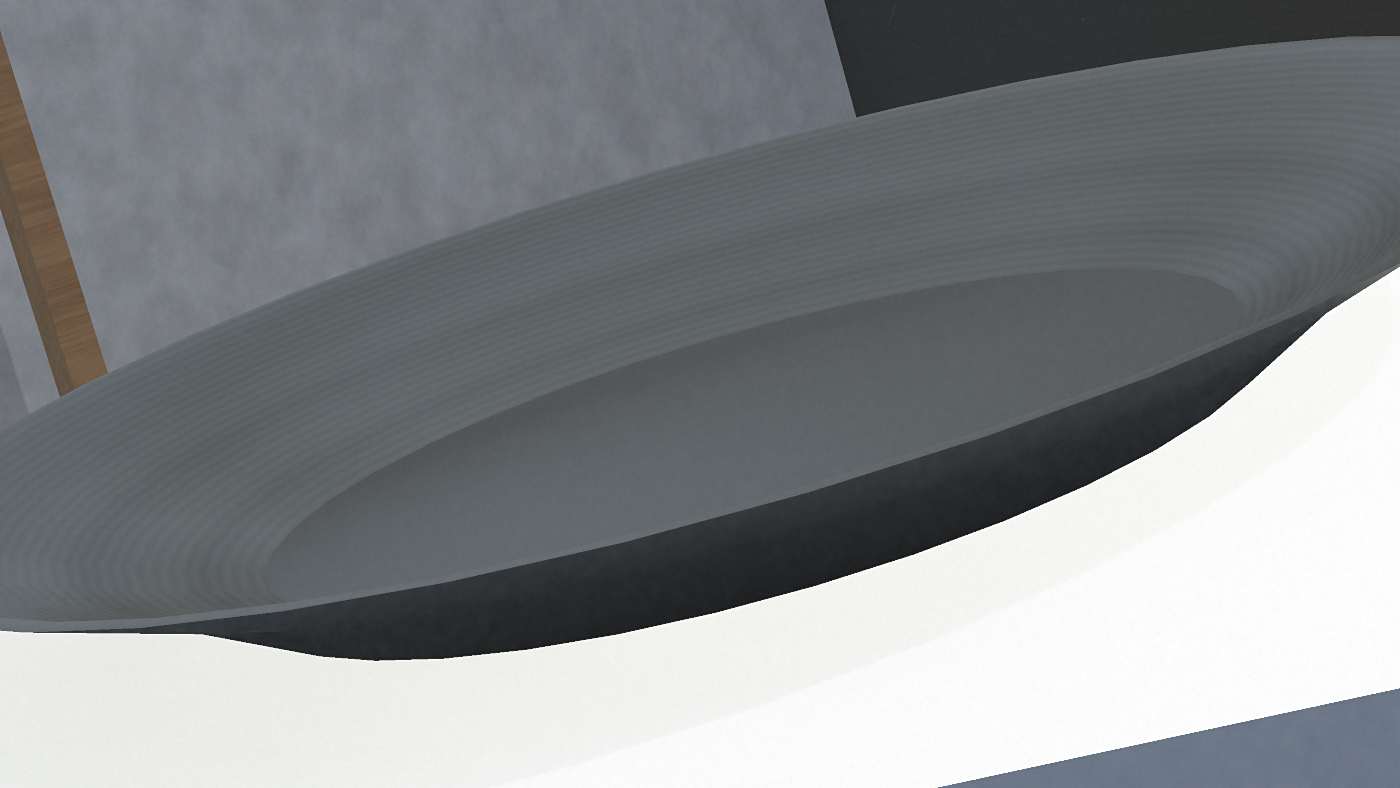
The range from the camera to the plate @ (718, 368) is 62 centimeters.
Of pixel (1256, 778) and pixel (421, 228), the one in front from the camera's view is pixel (1256, 778).
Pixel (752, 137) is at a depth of 482 centimeters.
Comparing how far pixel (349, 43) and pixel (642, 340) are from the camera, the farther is pixel (349, 43).
